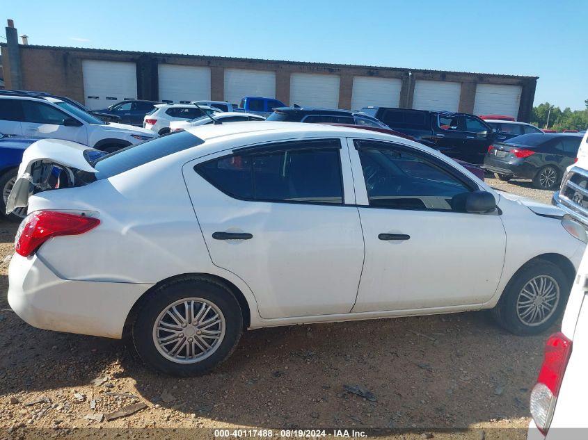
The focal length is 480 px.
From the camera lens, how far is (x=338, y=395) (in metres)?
3.16

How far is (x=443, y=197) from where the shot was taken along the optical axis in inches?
148

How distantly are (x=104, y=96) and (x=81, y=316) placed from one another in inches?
1291

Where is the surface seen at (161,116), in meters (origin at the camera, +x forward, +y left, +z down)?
(17.48, 4.77, -3.74)

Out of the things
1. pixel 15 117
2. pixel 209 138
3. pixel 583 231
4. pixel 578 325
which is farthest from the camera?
pixel 15 117

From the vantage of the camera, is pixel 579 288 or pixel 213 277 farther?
pixel 213 277

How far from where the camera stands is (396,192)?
143 inches

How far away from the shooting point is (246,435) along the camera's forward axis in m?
2.77

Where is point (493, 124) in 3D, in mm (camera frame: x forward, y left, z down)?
(19125, -7858, -3792)

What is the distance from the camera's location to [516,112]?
36.2 meters

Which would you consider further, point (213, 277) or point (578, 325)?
point (213, 277)

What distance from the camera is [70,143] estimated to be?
4.12m

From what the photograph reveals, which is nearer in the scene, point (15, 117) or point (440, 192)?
point (440, 192)

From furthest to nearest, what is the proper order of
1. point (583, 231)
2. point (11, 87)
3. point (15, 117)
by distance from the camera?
point (11, 87), point (15, 117), point (583, 231)

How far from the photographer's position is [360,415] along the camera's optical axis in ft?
9.79

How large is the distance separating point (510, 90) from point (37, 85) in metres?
33.0

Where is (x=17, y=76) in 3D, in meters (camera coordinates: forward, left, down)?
(31.11, 17.79, -9.21)

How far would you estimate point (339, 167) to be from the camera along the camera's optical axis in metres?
3.43

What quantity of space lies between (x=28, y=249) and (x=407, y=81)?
3442 centimetres

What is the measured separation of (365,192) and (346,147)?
36 cm

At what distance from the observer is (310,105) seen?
114ft

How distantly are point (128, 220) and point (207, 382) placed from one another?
1200 mm

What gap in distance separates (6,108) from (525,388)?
9935 millimetres
